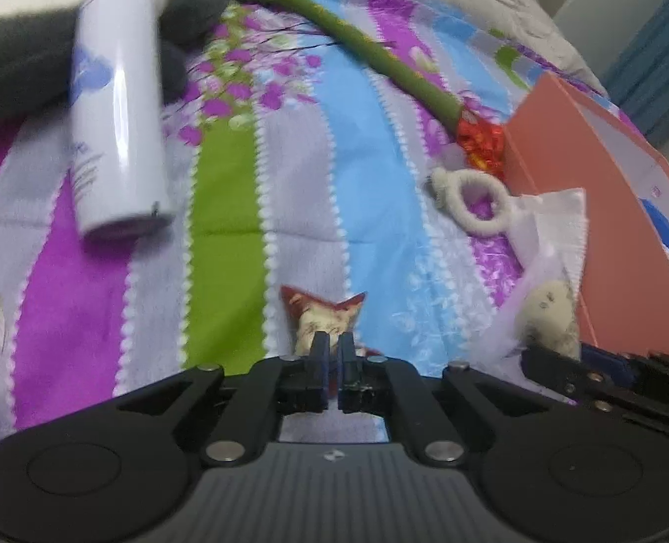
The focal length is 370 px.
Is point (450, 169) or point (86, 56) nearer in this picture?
point (86, 56)

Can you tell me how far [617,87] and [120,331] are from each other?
108.86 inches

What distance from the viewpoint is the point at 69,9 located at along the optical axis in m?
0.16

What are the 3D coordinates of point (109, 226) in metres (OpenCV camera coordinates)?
(-0.116, -0.022, 0.165)

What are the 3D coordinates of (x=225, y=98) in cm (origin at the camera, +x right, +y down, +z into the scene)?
(-9.2, -14.5, 27.8)

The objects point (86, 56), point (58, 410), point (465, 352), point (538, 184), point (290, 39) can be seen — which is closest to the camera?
point (58, 410)

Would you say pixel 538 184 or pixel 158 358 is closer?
pixel 158 358

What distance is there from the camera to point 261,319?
0.664 feet

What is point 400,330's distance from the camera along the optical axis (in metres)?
0.23

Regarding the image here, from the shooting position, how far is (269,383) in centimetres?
8.8

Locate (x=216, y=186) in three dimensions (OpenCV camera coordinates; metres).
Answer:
(-0.079, -0.057, 0.237)

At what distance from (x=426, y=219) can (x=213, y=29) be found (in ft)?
0.94

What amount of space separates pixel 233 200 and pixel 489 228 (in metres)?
0.20

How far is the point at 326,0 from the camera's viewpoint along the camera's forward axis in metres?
0.42

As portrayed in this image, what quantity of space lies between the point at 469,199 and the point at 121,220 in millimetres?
279

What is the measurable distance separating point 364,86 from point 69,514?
397 millimetres

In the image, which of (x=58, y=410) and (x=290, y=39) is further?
(x=290, y=39)

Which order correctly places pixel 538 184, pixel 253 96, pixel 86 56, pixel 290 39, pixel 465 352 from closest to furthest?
pixel 86 56 → pixel 465 352 → pixel 253 96 → pixel 538 184 → pixel 290 39

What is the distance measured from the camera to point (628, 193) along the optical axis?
217 mm

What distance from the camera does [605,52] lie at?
154.4 cm

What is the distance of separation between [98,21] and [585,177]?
387 mm

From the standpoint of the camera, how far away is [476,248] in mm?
291

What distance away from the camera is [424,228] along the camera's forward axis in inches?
10.97
